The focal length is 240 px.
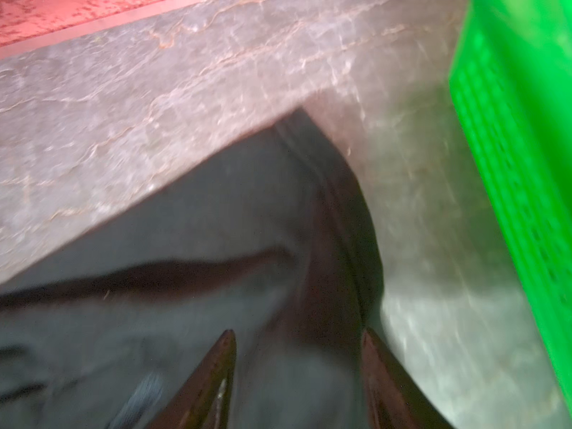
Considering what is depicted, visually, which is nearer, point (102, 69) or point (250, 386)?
point (250, 386)

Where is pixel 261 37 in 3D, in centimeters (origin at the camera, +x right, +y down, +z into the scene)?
(-1.8, -12.9, 18.5)

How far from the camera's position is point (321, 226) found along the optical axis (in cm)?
15.4

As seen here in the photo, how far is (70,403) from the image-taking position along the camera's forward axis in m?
0.166

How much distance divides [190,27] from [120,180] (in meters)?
0.131

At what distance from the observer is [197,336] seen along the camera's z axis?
0.158m

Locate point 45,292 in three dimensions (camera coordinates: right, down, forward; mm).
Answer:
(-180, 55, 189)

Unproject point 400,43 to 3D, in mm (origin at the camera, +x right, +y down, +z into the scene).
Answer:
(80, -111, 161)

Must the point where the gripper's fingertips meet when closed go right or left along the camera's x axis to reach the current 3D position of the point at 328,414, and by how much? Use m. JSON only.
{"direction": "right", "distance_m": 0.022}

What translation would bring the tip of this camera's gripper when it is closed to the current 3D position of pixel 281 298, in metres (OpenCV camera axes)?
(-0.005, 0.001, 0.058)

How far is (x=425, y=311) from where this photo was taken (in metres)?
0.137

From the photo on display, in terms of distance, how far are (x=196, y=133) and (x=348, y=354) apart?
6.90 inches

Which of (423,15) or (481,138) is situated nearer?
(481,138)

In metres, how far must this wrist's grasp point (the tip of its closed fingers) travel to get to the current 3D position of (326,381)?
0.066

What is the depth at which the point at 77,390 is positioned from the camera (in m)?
0.167

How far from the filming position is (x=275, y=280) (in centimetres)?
15.5

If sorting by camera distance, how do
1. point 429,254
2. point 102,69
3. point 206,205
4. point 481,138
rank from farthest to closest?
point 102,69, point 206,205, point 429,254, point 481,138

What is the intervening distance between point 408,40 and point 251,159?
133 millimetres

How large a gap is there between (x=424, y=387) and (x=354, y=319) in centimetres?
4.9

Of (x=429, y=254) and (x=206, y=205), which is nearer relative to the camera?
(x=429, y=254)

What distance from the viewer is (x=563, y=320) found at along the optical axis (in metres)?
0.094

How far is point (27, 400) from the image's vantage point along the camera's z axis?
0.170m

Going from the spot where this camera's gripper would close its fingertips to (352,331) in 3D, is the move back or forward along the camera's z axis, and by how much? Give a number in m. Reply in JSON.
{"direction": "forward", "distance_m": 0.046}

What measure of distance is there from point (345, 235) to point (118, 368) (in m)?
0.170

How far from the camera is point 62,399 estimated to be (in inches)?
6.59

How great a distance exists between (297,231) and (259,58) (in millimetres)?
128

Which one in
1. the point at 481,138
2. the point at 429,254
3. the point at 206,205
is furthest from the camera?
the point at 206,205
